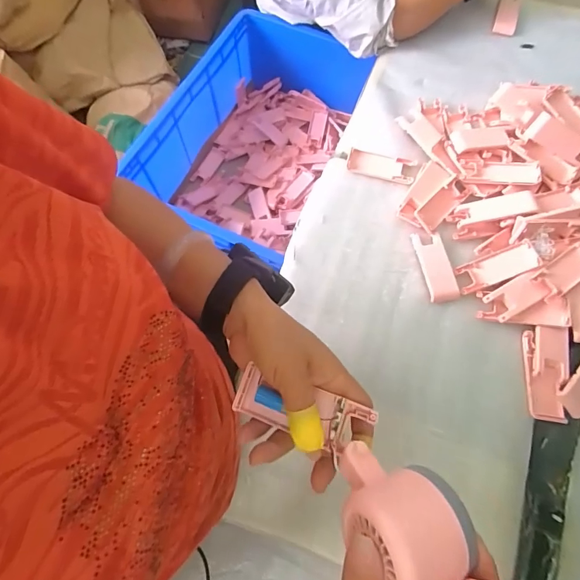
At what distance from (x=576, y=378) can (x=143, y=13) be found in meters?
1.803

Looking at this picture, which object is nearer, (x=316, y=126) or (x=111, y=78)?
(x=316, y=126)

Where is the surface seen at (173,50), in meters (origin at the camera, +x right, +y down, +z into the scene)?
(-0.490, -1.011, 1.550)

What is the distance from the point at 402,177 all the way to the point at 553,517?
0.459 m

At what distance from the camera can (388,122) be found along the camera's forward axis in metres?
0.633

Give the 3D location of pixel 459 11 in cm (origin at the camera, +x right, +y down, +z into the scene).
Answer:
(32.9, -54.1, 72.1)

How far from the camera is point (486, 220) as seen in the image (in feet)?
1.875

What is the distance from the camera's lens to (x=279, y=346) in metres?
0.304

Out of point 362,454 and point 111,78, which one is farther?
point 111,78

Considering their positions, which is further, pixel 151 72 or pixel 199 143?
pixel 151 72

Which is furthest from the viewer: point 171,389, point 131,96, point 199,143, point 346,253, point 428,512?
point 131,96

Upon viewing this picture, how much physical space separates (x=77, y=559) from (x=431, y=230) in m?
0.527

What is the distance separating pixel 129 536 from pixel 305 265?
38.5 centimetres

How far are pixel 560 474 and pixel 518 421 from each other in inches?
2.65

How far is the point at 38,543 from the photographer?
0.665 feet

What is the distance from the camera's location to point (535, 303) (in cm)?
52.8

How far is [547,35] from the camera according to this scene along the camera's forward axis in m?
0.700

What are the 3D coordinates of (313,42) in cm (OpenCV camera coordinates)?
(5.3, -55.5, 82.8)

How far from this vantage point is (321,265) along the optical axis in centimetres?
56.7

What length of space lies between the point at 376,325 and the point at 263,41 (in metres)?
0.717

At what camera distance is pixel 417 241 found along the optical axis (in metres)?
0.581

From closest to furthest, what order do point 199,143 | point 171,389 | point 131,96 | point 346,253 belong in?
1. point 171,389
2. point 346,253
3. point 199,143
4. point 131,96

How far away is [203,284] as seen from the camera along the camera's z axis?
33.8 centimetres
